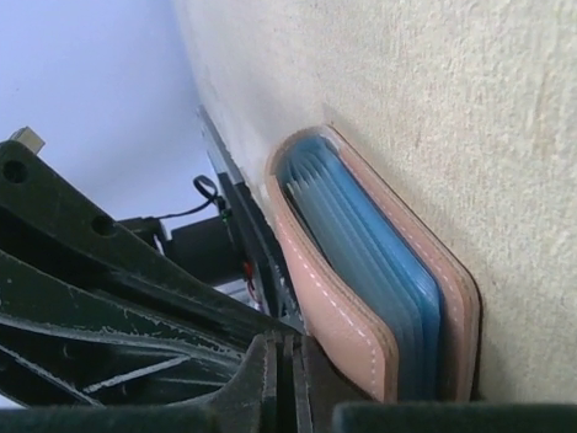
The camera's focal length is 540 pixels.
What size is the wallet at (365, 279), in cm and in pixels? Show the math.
Physical span ≈ 7.6 cm
Edges: (265, 172), (471, 393)
Apparent span = √((471 − 265)² + (393 − 172)²) = 302 px
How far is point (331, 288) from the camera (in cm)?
11.0
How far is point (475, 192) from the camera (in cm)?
9.0
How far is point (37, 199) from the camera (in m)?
0.18
